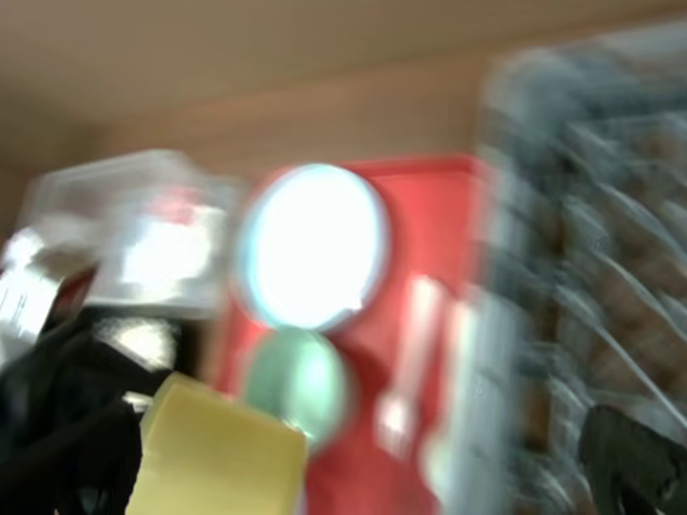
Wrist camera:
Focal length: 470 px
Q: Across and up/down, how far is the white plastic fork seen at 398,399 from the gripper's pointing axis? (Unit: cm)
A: 3.2 right; 21.3 down
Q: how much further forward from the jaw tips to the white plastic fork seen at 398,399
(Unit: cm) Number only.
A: 24.7
